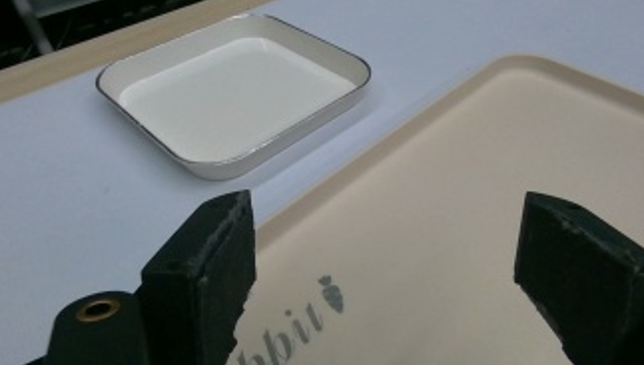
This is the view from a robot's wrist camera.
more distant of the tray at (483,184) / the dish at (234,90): The dish
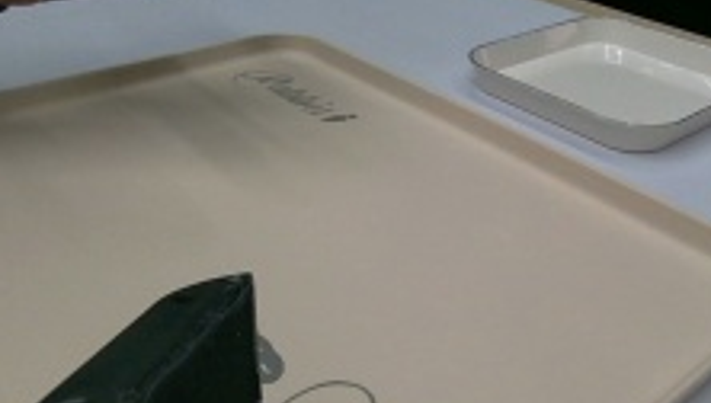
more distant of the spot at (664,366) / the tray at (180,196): The tray at (180,196)
